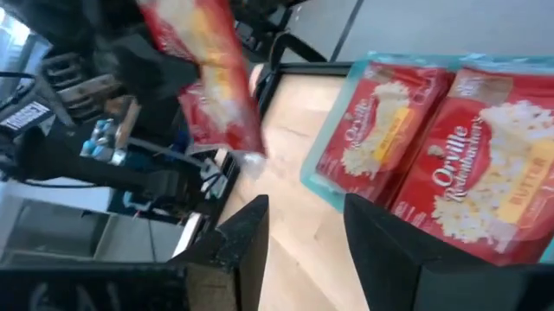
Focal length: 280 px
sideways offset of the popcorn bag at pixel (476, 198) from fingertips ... 14.6 centimetres to the right
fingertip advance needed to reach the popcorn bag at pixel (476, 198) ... 9.7 centimetres
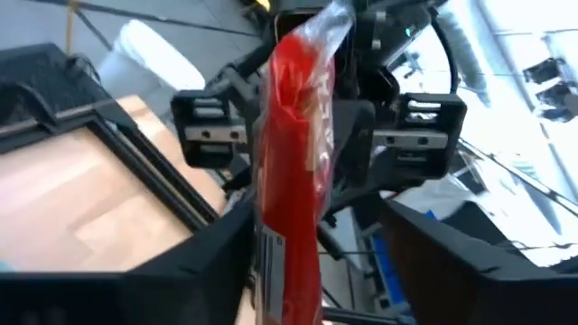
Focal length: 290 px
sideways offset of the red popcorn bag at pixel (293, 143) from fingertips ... 0.9 centimetres to the left
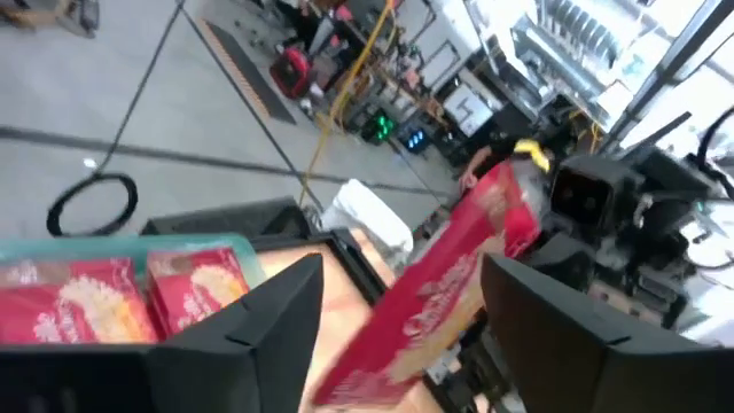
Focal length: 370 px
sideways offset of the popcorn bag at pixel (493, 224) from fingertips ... 4.3 centimetres to the right
